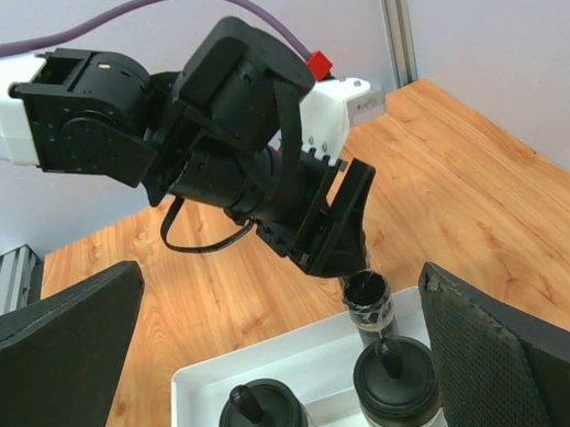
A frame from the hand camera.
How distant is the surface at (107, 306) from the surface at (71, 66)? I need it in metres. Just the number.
0.223
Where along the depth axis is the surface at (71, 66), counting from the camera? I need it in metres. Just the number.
0.295
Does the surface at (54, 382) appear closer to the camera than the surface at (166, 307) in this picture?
yes
